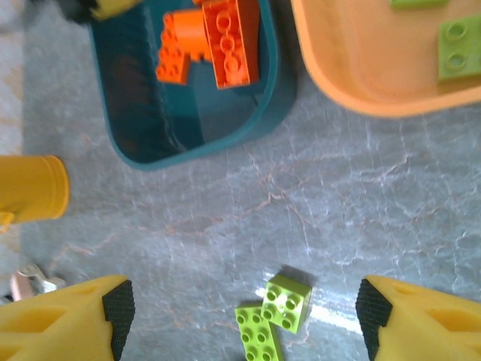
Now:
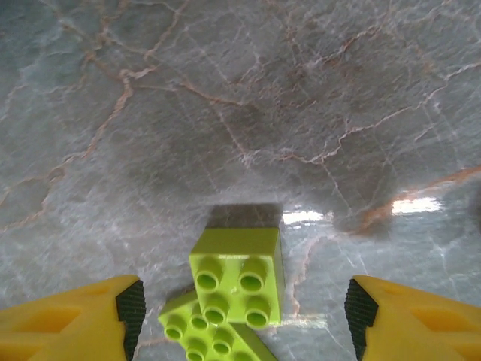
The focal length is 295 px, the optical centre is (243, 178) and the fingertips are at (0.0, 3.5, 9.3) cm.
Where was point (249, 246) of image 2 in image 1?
[294, 289]
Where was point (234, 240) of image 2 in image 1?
[289, 284]
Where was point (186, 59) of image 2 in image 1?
[298, 200]
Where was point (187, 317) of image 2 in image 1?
[250, 313]
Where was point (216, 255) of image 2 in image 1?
[278, 286]
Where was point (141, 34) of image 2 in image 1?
[283, 183]
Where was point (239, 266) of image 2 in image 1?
[287, 295]
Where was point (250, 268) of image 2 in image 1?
[292, 298]
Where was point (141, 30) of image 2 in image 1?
[284, 182]
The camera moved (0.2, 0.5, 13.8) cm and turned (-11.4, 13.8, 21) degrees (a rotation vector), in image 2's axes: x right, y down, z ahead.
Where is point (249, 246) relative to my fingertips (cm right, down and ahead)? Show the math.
In image 1: (294, 289)
Lens distortion: small
Corrected for the turn = (294, 289) rotated by (11.4, -13.8, -21) degrees = (247, 214)
Disparity in y = 214 - 246 = -32 px
Pixels from centre = 214 - 178 = 36 px
Depth = (focal length · move down - pixels from centre · move ahead) / disparity = (295 · 0.5 - 36 · 13.8) / (-32) = (147.5 - 496.8) / (-32) = -349.3 / (-32) = 10.9 cm
Right of the camera = (x - centre x) · depth / focal length = (249 - 243) · 10.9 / 295 = 0.2 cm
Down from the camera = (y - centre y) · depth / focal length = (246 - 178) · 10.9 / 295 = 2.5 cm
Offset = (right, down, depth) - fingertips = (0.2, 2.5, 10.9) - (0.0, 3.5, 9.3) = (0.2, -1.0, 1.6) cm
Would closing now pinch that exact spot? no
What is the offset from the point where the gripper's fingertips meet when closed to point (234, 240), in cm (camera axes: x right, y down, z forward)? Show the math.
In image 1: (289, 284)
Lens distortion: small
Corrected for the turn = (289, 284) rotated by (11.4, -13.8, -21) degrees = (241, 212)
Disparity in y = 212 - 240 = -28 px
Pixels from centre = 212 - 178 = 34 px
Depth = (focal length · move down - pixels from centre · move ahead) / disparity = (295 · 0.5 - 34 · 13.8) / (-28) = (147.5 - 469.2) / (-28) = -321.7 / (-28) = 11.5 cm
Right of the camera = (x - centre x) · depth / focal length = (234 - 243) · 11.5 / 295 = -0.4 cm
Down from the camera = (y - centre y) · depth / focal length = (240 - 178) · 11.5 / 295 = 2.4 cm
Offset = (right, down, depth) - fingertips = (-0.4, 2.4, 11.5) - (0.0, 3.5, 9.3) = (-0.4, -1.1, 2.2) cm
Would closing now pinch that exact spot? no
